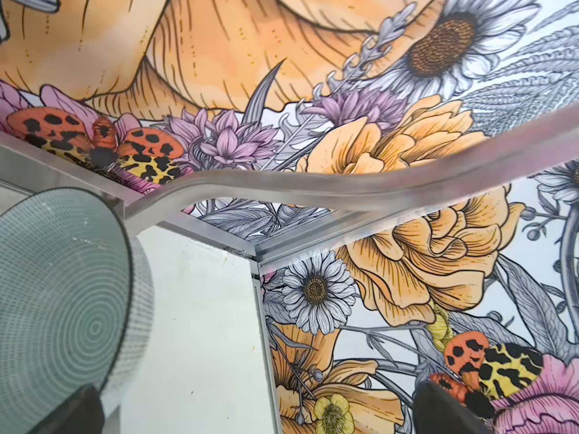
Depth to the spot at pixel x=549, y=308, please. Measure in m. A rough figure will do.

0.38 metres

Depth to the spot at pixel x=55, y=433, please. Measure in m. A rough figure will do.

0.07 metres

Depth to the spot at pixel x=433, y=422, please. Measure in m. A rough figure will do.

0.09 metres

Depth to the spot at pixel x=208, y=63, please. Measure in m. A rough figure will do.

0.23 metres

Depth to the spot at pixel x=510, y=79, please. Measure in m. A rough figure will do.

0.33 metres

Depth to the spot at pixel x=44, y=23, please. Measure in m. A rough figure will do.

0.18 metres

